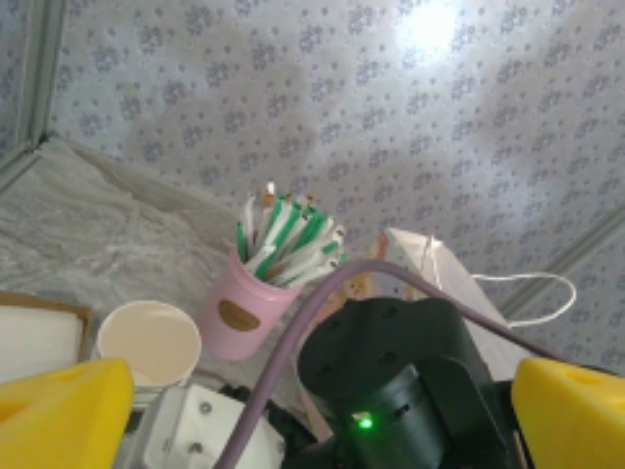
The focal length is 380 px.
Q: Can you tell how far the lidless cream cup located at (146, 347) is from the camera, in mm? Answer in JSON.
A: {"estimate_mm": 398}
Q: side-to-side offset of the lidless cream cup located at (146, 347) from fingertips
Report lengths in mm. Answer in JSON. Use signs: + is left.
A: {"left_mm": 182}
